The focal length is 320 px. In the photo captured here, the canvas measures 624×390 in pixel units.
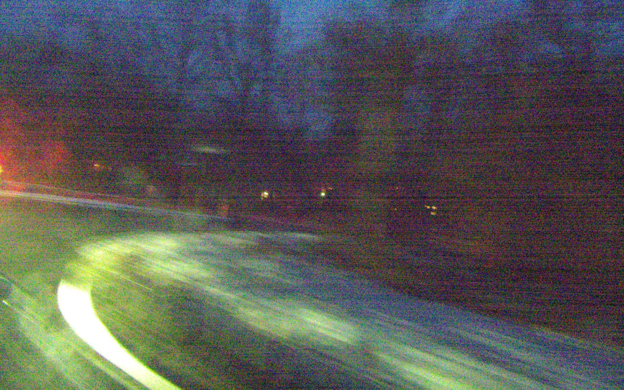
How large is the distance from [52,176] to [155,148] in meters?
11.4

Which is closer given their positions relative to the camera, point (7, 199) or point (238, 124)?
point (7, 199)

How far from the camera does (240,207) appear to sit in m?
29.2

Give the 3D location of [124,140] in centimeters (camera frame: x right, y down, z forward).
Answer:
(-1916, -618, 3254)

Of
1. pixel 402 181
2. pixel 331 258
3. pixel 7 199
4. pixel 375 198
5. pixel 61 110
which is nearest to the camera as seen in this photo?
pixel 375 198

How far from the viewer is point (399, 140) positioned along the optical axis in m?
6.25

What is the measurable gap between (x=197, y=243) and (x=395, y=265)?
4595mm

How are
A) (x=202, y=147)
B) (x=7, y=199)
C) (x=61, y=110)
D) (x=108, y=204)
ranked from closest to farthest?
(x=202, y=147), (x=7, y=199), (x=108, y=204), (x=61, y=110)

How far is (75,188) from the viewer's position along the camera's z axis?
92.9 ft

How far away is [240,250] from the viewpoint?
22.4 ft

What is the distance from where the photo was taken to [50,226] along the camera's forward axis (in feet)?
27.6

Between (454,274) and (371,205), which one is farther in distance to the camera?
(454,274)

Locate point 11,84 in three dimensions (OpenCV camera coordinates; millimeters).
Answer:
(-27343, -10370, 29039)

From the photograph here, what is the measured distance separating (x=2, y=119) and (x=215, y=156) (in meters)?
30.1

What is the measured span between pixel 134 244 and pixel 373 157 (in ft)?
17.9

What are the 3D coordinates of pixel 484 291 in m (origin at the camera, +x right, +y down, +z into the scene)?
(3.60, 1.77, 6.74)

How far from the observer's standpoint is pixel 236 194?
28275 mm

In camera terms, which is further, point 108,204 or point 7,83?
point 7,83

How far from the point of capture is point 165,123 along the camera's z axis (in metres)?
31.2

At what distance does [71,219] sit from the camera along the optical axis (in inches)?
411

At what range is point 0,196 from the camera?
1449 cm

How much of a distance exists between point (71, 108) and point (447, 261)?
39012 mm

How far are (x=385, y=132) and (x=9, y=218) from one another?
34.0 feet
